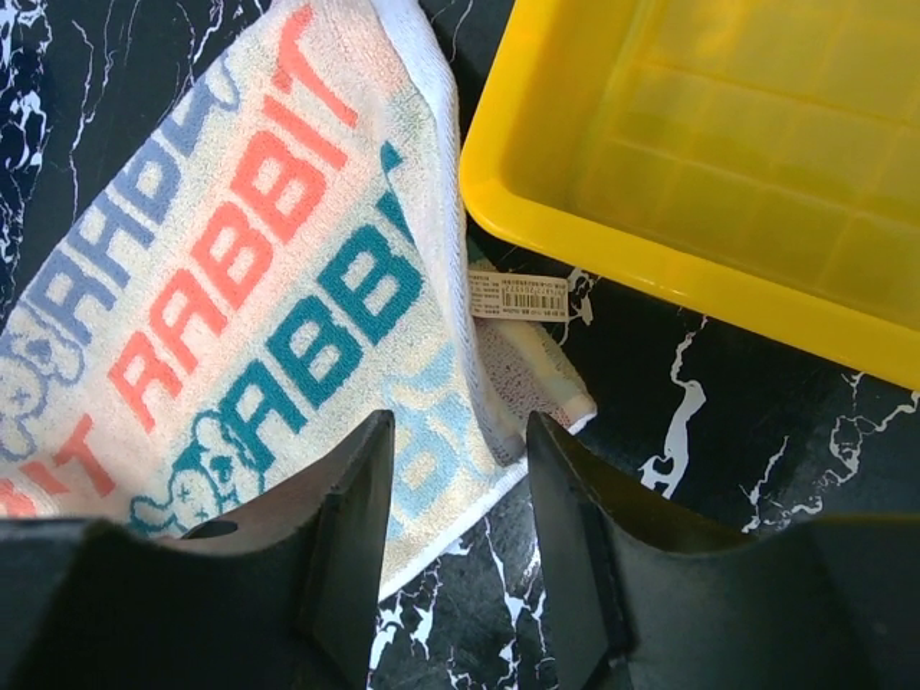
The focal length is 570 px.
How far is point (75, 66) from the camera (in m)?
0.289
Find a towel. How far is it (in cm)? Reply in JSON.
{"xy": [256, 291], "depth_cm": 25.3}
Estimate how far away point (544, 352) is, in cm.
19.2
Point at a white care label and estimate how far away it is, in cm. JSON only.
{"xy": [499, 295], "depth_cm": 18.7}
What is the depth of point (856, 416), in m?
0.175
